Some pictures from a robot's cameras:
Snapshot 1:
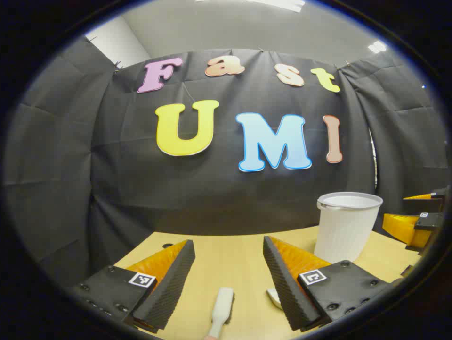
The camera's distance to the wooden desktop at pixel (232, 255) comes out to 51cm.
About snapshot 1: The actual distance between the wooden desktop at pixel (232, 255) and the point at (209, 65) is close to 116cm.
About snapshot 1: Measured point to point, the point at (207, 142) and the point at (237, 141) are 14cm apart.
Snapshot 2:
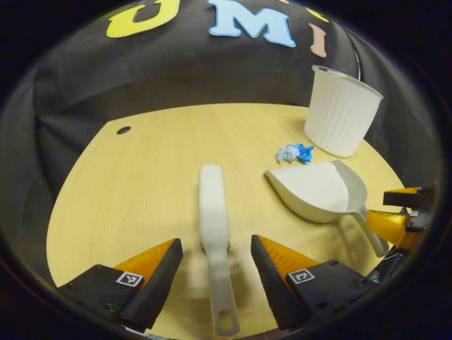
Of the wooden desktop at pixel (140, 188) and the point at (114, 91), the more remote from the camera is the point at (114, 91).
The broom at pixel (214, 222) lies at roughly 17cm from the camera.
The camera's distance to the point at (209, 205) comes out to 18cm.
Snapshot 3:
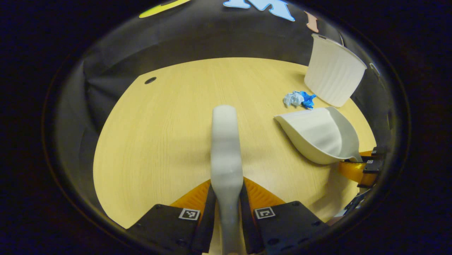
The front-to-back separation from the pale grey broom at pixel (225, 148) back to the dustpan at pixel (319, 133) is 7cm.
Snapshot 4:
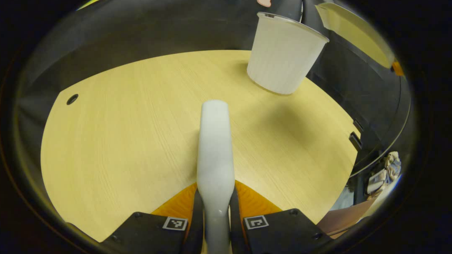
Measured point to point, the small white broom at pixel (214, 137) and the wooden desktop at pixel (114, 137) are 18cm apart.
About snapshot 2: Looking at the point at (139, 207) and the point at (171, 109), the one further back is the point at (171, 109).
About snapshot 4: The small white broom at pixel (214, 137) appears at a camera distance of 13cm.
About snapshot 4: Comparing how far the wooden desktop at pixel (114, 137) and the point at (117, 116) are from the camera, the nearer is the wooden desktop at pixel (114, 137).
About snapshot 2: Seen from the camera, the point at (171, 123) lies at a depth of 45cm.
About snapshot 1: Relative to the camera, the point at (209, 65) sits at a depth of 73cm.
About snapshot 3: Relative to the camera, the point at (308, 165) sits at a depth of 16cm.
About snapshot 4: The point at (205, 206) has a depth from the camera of 10cm.
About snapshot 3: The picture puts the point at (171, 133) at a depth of 21cm.
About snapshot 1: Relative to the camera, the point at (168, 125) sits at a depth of 70cm.
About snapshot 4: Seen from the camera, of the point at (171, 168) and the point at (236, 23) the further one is the point at (236, 23).
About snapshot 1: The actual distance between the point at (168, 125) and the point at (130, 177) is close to 37cm.
